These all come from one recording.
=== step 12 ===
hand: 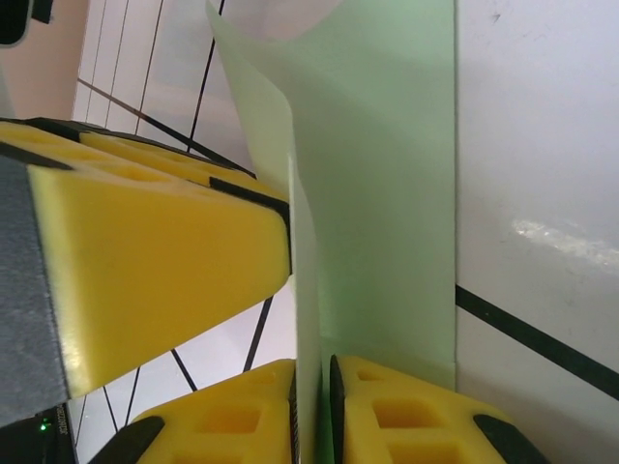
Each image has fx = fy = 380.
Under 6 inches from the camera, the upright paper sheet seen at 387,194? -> Yep
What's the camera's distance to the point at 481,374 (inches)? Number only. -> 3.1
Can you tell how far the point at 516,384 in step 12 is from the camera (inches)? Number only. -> 2.9
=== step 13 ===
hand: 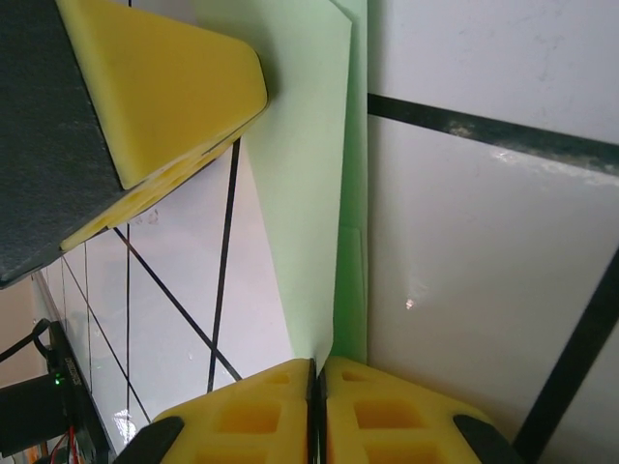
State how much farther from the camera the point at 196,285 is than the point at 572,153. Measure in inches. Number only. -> 3.9
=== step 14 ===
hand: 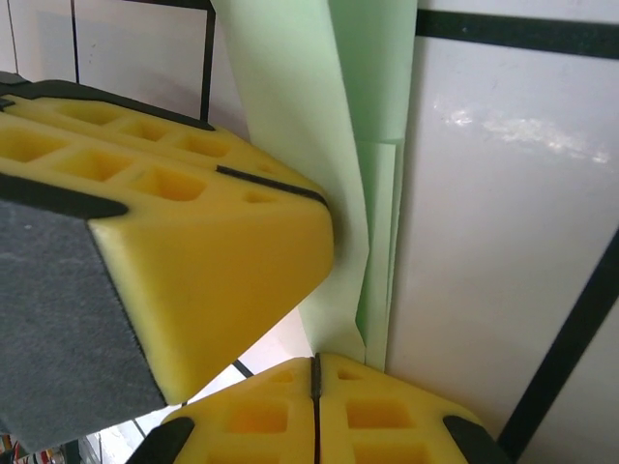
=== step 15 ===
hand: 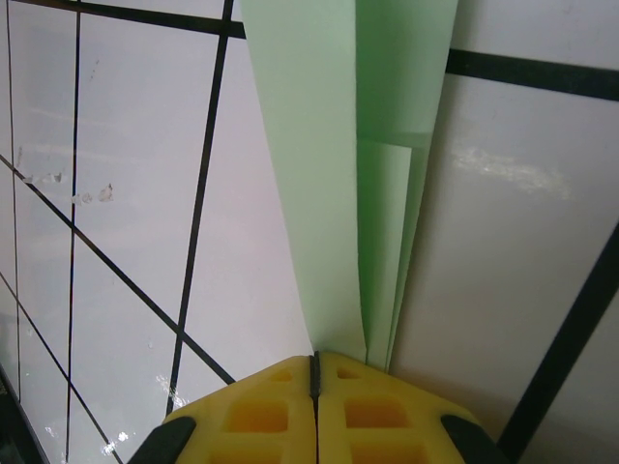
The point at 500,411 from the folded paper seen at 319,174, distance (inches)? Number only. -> 2.2
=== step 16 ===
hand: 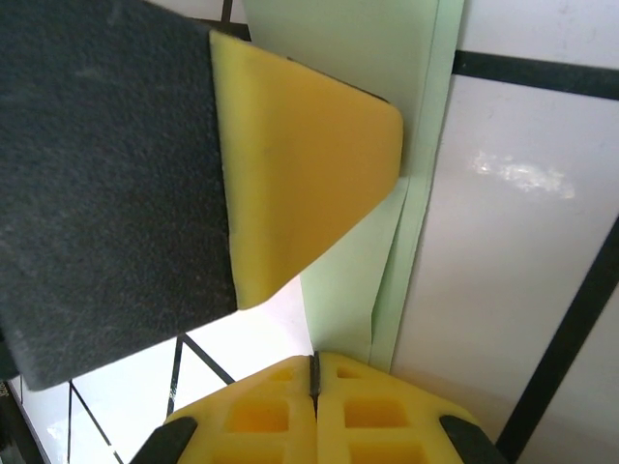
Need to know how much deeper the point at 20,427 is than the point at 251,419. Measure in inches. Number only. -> 9.7
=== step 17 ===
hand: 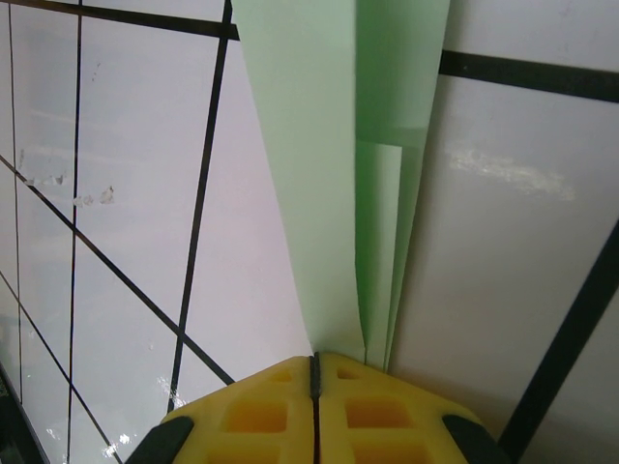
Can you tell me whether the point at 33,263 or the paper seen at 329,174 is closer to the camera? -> paper seen at 329,174
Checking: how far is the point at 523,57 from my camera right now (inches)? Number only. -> 2.4
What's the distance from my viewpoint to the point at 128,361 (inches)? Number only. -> 6.7
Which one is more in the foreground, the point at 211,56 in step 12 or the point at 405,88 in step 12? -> point at 405,88 in step 12
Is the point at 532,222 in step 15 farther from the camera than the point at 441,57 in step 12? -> Nope
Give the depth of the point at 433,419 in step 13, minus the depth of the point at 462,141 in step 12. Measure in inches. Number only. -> -0.9
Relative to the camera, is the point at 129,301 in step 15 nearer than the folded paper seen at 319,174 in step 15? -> Nope
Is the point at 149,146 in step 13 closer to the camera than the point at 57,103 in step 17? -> Yep
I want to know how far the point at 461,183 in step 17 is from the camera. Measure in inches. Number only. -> 2.7
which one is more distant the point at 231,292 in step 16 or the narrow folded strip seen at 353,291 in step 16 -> narrow folded strip seen at 353,291 in step 16
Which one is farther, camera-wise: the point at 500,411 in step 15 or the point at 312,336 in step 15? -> point at 312,336 in step 15
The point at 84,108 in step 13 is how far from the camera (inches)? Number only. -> 2.7
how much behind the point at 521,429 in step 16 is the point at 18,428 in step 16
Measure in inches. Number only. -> 9.9
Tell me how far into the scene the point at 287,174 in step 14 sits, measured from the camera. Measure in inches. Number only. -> 3.1
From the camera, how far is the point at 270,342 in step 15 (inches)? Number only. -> 4.2
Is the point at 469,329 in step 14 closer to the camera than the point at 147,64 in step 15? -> Yep
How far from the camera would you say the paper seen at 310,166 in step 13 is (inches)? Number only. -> 3.6
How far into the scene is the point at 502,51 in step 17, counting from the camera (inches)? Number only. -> 2.4
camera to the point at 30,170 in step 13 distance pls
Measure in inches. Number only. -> 2.8
